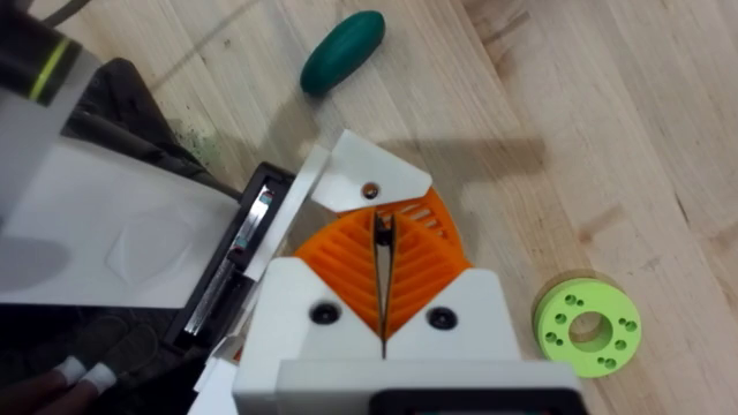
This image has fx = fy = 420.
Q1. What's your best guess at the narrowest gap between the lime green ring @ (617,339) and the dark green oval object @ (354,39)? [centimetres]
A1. 24.6 centimetres

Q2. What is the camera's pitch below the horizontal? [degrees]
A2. 82°

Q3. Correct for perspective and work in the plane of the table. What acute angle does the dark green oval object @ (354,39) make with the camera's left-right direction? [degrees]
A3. 43°

